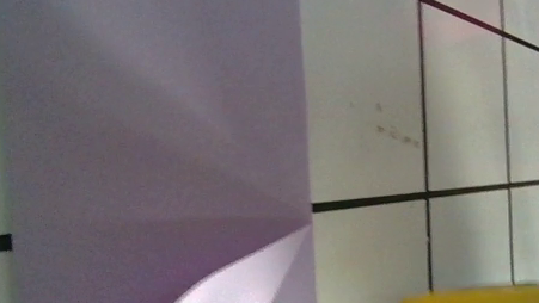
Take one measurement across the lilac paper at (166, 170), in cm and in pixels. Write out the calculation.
Actual size: about 9.5 cm
Opposite edges: (10, 181), (306, 161)
Apparent size = sqrt((306 - 10)^2 + (181 - 161)^2) = 297 px
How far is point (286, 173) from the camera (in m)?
0.17
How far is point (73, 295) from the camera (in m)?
0.12
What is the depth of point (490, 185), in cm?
29.2
